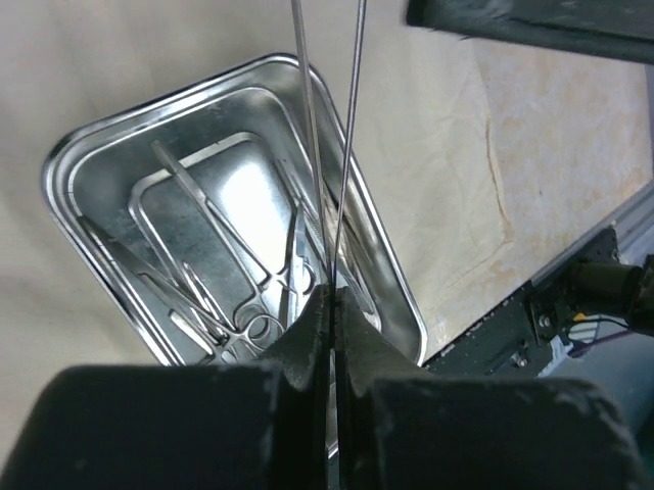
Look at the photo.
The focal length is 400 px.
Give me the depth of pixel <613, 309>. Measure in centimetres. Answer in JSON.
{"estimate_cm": 44.1}
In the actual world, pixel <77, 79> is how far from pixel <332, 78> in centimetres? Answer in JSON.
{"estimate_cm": 15.9}
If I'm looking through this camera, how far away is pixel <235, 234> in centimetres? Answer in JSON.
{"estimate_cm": 26.0}
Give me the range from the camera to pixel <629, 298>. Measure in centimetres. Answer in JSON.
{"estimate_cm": 42.4}
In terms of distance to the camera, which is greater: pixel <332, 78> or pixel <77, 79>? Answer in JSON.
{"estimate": "pixel <332, 78>"}
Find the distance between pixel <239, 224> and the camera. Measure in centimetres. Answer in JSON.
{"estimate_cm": 26.2}
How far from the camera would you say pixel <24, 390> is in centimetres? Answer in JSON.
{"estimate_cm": 20.9}
